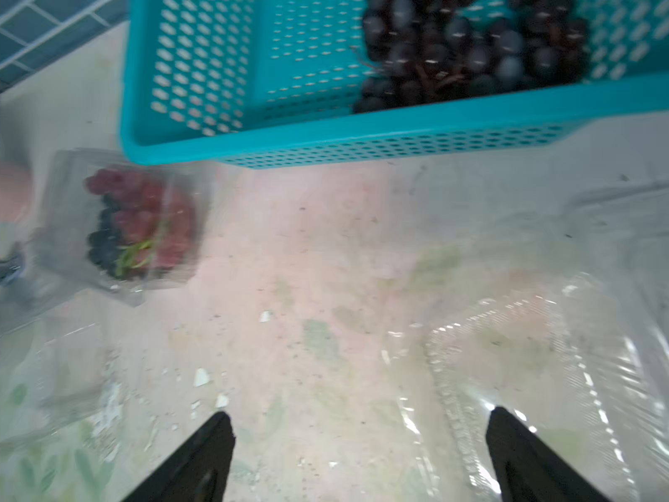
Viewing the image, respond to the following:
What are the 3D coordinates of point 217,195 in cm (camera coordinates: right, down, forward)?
(-13.1, -5.7, 32.8)

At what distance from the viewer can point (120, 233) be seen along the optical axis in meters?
0.288

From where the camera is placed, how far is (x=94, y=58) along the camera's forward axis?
17.90 inches

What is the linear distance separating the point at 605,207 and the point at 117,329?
50.7cm

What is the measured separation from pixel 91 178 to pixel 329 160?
0.825 feet

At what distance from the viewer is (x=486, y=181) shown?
0.219m

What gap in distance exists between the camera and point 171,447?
31.0 centimetres

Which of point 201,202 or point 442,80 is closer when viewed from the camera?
point 442,80

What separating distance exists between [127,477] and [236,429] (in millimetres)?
165

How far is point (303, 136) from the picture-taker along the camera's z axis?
173 mm

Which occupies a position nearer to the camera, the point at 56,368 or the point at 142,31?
the point at 142,31

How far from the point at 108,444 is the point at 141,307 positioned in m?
0.158

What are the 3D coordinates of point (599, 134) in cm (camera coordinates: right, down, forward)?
(19.0, -7.7, 19.3)

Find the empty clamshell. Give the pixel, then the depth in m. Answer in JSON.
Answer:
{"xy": [556, 369], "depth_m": 0.186}

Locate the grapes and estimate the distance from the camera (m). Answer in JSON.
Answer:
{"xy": [468, 57], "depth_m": 0.191}

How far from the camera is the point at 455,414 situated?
0.207 m

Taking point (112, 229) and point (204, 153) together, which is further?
point (112, 229)

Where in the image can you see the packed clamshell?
(50, 243)

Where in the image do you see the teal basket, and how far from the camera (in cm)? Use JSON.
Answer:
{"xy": [339, 126], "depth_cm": 16.4}

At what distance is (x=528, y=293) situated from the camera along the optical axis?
0.198 m

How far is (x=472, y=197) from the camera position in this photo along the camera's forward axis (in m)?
0.221
